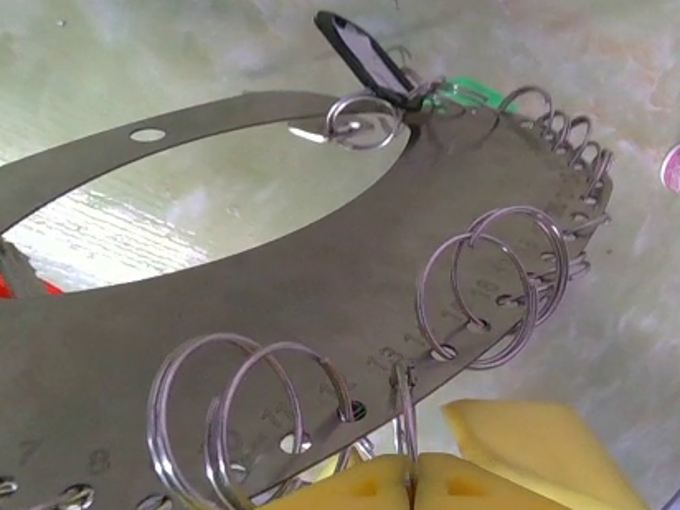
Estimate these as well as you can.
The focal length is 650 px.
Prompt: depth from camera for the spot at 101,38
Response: about 0.208m

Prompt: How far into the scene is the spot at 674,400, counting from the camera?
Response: about 0.502m

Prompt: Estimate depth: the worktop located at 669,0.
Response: about 0.292m

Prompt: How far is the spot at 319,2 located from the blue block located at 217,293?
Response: blue block not found

